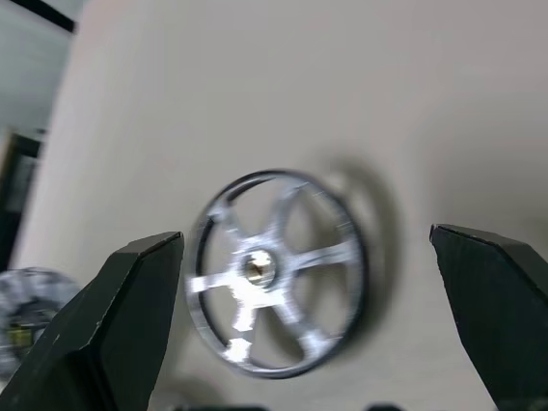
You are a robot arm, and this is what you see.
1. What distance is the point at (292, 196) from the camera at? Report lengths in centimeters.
~15.8cm
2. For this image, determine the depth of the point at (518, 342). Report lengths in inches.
~2.8in
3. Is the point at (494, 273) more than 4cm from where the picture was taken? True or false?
true
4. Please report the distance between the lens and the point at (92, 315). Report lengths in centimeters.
~6.2cm
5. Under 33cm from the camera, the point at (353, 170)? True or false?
true
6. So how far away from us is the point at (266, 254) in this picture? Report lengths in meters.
~0.154m
